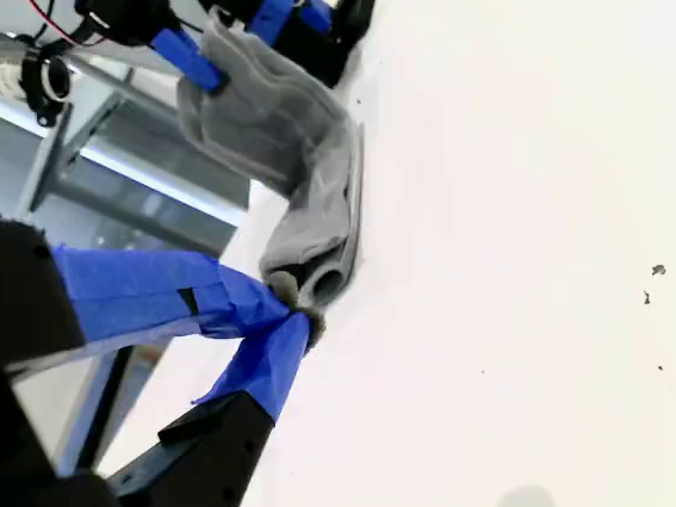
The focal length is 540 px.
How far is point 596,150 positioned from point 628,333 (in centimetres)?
7.8

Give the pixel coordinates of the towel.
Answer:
(303, 159)

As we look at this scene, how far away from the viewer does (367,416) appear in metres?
0.244

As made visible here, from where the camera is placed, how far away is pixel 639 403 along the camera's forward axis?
5.64 inches

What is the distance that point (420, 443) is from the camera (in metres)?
0.206

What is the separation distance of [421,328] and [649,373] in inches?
4.19

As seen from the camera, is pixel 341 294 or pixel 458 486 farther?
pixel 341 294

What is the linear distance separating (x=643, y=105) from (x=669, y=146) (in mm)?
26

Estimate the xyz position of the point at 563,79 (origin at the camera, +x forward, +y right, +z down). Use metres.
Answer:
(0.242, 0.100, -0.078)

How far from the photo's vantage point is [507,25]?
0.315 meters

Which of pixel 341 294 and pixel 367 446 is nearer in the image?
pixel 367 446

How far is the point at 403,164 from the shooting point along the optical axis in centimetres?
34.4

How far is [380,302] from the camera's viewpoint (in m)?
0.283

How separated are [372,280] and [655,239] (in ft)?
0.525

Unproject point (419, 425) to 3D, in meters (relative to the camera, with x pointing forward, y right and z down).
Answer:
(0.212, 0.032, 0.068)

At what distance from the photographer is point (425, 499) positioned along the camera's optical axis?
19.2 centimetres

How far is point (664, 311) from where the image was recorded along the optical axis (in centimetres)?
14.9
